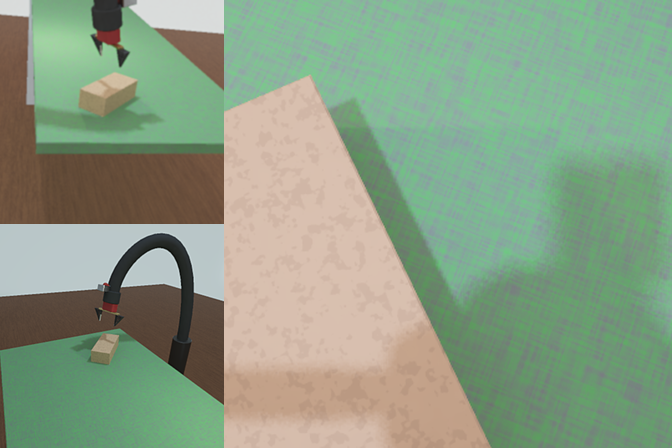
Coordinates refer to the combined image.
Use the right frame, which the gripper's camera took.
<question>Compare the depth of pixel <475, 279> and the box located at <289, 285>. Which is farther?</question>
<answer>I think pixel <475, 279>.</answer>
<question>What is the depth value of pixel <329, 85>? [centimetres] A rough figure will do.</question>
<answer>Estimated at 28 cm.</answer>
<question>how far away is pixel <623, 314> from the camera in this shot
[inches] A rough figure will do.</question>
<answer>Approximately 10 in.</answer>
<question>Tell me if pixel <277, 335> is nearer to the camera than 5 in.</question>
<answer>nope</answer>
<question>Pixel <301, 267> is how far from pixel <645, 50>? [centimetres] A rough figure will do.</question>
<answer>18 cm or so.</answer>
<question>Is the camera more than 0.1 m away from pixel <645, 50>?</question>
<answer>yep</answer>
